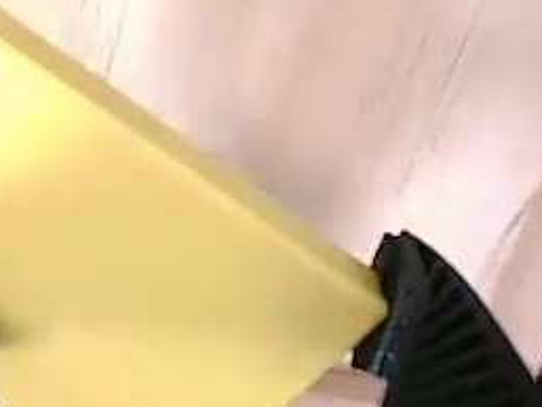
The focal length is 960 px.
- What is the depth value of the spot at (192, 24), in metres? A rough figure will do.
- 0.15 m.
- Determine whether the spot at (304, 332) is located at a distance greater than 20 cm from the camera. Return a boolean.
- False
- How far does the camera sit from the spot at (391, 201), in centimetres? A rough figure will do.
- 17 cm.
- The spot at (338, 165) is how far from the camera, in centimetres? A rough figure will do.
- 17 cm.
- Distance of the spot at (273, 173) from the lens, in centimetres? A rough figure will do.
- 17 cm.
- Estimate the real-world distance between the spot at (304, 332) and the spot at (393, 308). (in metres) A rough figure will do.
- 0.01 m.
